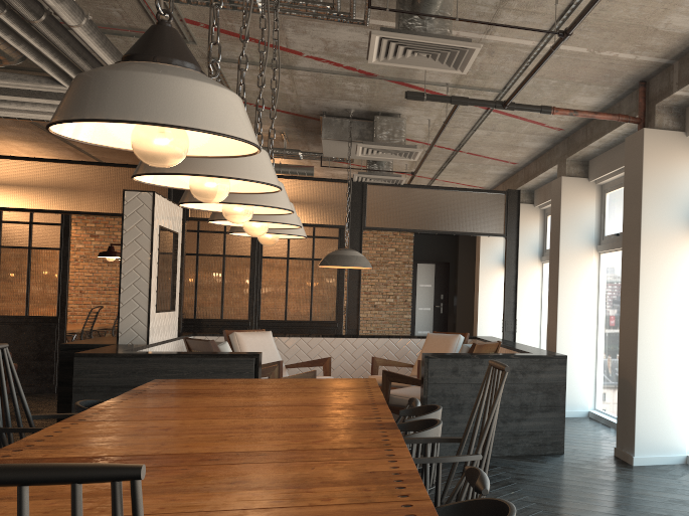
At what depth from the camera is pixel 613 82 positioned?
263 inches

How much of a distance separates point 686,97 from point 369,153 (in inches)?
144

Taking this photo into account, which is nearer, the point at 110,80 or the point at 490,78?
the point at 110,80

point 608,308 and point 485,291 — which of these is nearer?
point 608,308

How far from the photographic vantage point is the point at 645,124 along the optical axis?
6.50m

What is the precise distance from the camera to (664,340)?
621 cm

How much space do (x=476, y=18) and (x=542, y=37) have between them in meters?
0.53

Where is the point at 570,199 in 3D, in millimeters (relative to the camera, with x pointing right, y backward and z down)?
(2396, -9063, -663)

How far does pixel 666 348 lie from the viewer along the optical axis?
20.4 feet

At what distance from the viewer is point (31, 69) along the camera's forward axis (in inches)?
327

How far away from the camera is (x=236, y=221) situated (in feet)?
10.4

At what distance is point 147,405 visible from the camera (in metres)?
3.94

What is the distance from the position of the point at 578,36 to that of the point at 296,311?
7.14 metres

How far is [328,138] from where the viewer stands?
9075 millimetres

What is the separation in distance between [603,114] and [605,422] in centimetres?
352

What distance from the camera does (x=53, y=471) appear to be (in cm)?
129

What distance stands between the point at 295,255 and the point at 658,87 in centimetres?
666

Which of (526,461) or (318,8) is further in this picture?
(526,461)

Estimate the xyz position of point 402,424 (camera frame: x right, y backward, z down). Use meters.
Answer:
(0.25, -3.88, 0.75)

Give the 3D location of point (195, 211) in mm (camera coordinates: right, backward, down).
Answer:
(-1629, -11056, -534)

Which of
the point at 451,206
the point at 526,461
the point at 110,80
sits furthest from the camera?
the point at 451,206

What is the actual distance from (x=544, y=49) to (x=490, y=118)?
2458mm

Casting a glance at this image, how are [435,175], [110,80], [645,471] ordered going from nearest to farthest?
1. [110,80]
2. [645,471]
3. [435,175]
